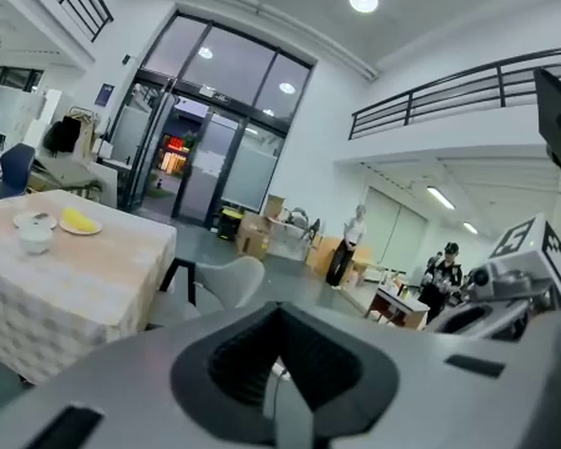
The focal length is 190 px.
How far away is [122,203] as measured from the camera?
2727 mm

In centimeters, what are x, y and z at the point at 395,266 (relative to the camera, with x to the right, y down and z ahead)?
(383.1, 144.0, 569.8)

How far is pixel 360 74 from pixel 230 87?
3201 mm

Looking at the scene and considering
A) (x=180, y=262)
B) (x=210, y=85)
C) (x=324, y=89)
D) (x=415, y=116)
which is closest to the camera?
(x=180, y=262)

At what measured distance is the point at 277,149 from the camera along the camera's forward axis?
389.0 cm

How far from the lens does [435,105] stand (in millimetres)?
2039

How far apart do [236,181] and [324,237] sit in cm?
215.7

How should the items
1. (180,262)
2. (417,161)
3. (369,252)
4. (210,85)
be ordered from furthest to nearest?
1. (369,252)
2. (210,85)
3. (417,161)
4. (180,262)

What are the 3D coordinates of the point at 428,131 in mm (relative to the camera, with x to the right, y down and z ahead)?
(2054, -1250, 2029)

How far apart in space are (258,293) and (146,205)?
3314 mm

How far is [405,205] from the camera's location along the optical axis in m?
5.064

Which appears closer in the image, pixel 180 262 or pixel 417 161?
pixel 180 262

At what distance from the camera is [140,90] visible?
2.800 meters

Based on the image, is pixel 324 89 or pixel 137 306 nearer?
pixel 137 306

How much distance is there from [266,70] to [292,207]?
3173 mm

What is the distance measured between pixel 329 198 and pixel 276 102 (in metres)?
2.468

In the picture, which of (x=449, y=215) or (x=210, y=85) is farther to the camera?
(x=449, y=215)

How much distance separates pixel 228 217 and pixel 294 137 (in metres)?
2.131

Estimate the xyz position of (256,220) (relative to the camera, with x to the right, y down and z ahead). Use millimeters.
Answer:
(-458, -80, 3522)

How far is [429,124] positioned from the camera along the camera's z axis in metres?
2.009

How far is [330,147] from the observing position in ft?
12.887

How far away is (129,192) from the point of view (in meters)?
2.698

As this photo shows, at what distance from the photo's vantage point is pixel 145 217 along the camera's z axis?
9.810ft
